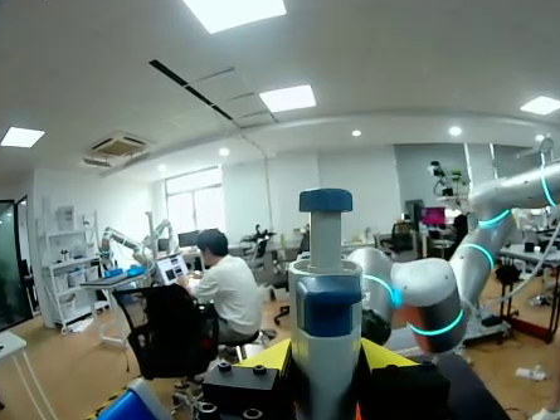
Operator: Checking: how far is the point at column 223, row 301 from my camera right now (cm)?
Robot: Approx. 174.9 cm.
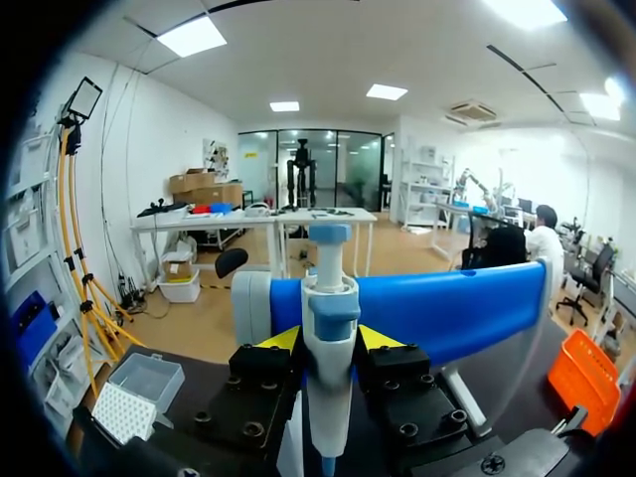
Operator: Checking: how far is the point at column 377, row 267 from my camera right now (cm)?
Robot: Approx. 250.6 cm.
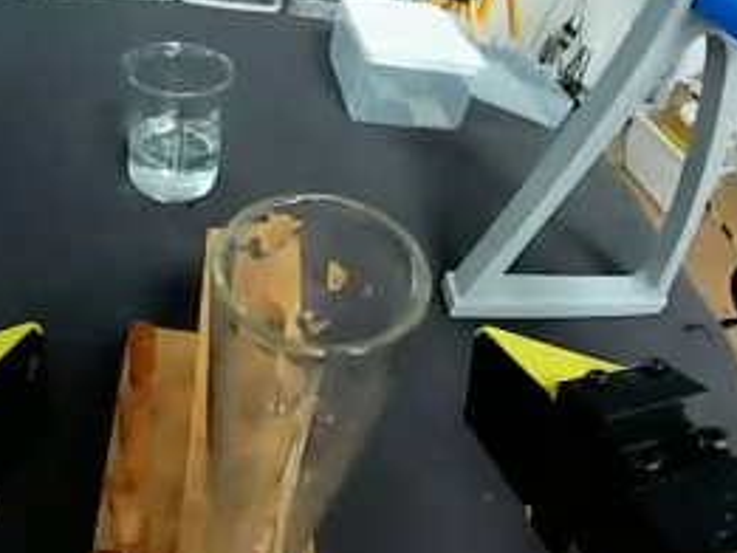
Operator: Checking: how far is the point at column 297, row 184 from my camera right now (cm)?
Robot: Approx. 40.0 cm.
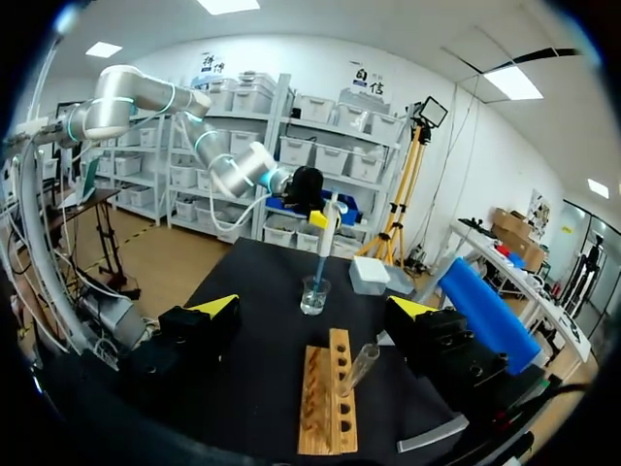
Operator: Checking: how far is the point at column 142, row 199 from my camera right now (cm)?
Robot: Approx. 204.3 cm.
